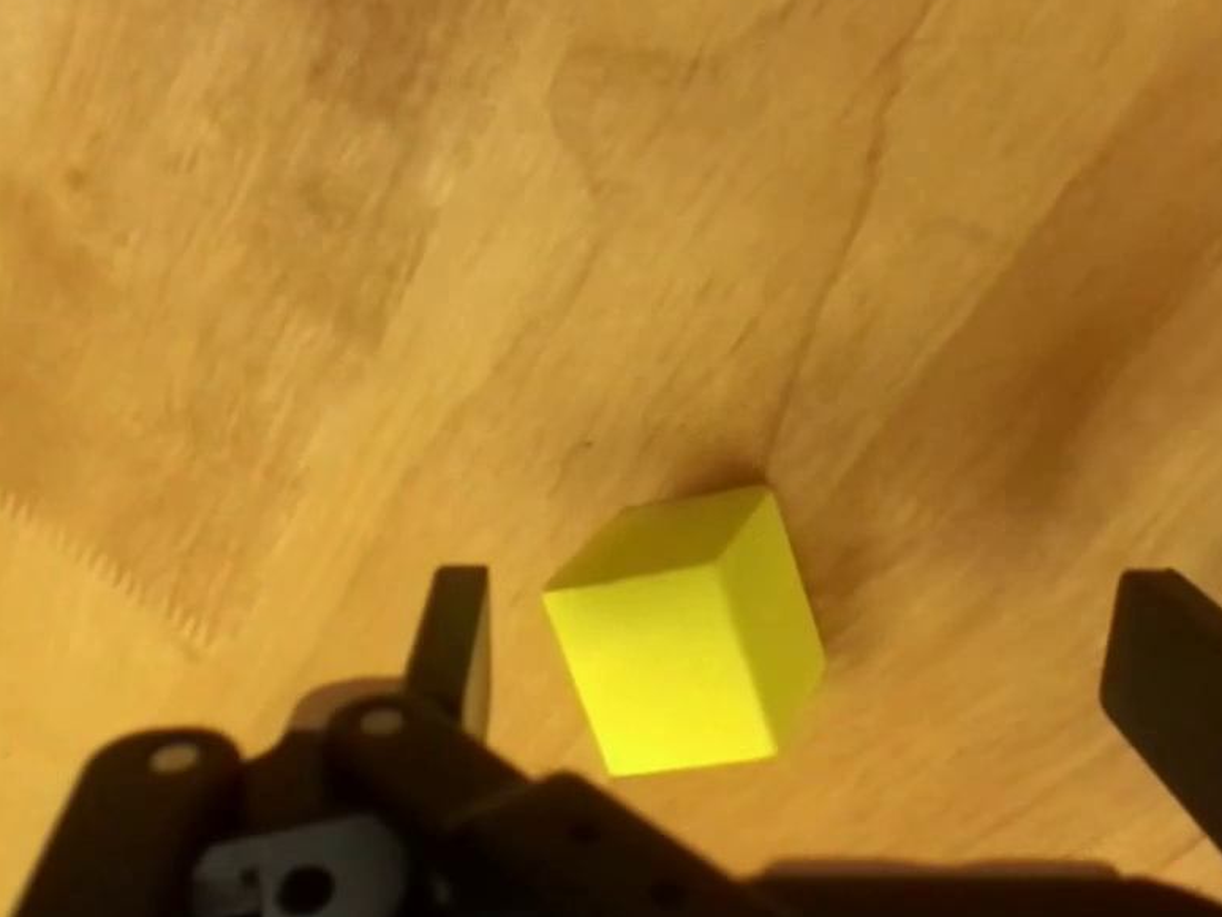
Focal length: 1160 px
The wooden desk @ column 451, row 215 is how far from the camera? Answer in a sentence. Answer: Judging by eye, the wooden desk is 18.7 cm from the camera.
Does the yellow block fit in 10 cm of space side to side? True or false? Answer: true
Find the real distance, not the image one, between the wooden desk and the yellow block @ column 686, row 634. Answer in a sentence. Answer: The actual distance between the wooden desk and the yellow block is close to 7.7 cm.
